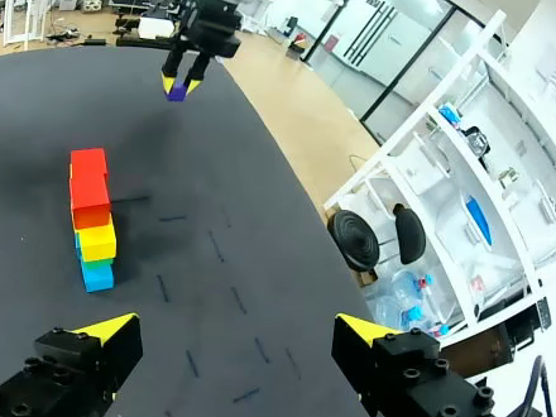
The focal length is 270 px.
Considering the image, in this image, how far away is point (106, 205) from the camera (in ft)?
0.548

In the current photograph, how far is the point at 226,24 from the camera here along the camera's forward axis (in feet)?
1.032

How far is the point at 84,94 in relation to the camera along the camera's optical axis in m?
0.359

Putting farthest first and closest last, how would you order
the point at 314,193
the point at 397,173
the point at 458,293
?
the point at 314,193
the point at 397,173
the point at 458,293

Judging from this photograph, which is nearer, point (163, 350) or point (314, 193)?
point (163, 350)

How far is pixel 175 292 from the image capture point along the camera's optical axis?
0.269 meters

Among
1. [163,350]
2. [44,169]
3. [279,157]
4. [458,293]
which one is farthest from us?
[458,293]

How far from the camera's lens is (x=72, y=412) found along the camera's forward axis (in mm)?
35

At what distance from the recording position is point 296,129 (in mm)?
2170

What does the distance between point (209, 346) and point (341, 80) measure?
360.5cm

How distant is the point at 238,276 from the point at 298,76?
3.253 meters

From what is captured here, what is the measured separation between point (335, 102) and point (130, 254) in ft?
10.807

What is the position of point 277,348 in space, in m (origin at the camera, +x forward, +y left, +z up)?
(0.292, -0.003, -0.168)

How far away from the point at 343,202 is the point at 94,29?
110.94 inches

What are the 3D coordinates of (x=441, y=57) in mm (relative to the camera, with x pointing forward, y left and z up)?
(2126, -1797, 1624)

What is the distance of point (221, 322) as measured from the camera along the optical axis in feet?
0.908

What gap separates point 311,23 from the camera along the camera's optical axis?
10.064ft

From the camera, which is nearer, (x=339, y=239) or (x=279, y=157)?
(x=279, y=157)

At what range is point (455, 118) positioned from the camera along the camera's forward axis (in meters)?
1.094

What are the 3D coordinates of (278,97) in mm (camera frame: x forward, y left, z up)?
(2378, -25, 1045)

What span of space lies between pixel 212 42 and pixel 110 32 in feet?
8.585

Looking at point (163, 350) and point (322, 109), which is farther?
point (322, 109)

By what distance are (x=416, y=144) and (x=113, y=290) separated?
1422 millimetres
